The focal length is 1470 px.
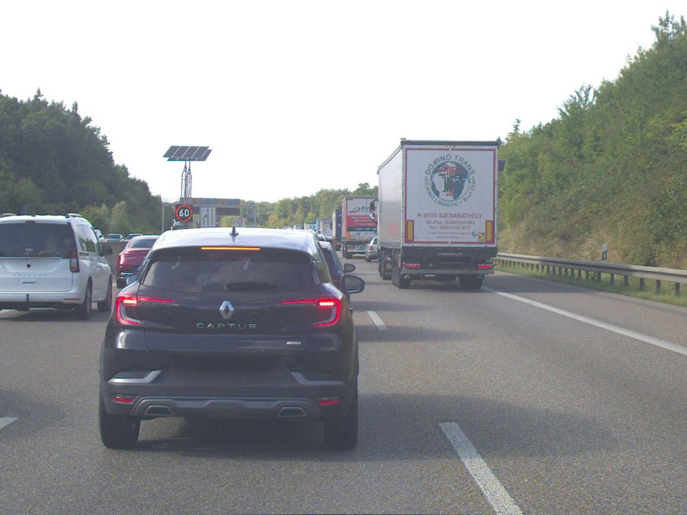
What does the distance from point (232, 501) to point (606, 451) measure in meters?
3.22

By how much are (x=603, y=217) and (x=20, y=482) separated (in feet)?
196

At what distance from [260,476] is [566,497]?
1.89m

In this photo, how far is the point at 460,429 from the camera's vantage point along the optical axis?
1169 centimetres

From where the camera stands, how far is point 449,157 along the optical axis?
127ft

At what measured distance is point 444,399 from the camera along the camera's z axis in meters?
13.7

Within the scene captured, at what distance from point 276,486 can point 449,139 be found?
3001 cm

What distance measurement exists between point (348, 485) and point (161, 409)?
1352 millimetres

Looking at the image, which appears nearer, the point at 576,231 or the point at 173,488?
the point at 173,488

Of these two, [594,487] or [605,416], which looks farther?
[605,416]

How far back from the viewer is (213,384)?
9.55 metres

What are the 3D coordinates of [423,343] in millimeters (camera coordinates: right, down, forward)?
(1113, 1188, 20588)

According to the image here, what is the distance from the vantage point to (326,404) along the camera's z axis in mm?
9532

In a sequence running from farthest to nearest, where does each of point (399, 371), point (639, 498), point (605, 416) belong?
point (399, 371), point (605, 416), point (639, 498)

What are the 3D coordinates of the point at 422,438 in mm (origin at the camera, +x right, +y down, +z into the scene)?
(588, 1345, 10973)

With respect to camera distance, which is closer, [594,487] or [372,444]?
[594,487]

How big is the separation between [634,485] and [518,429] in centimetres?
253

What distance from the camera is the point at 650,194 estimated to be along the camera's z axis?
6487cm

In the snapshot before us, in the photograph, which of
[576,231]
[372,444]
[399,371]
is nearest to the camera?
[372,444]

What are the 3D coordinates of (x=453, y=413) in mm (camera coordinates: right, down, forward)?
(942, 1327, 12643)

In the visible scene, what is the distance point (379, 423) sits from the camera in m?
11.9

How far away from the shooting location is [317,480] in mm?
9146

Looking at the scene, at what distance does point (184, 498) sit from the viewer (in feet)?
28.2
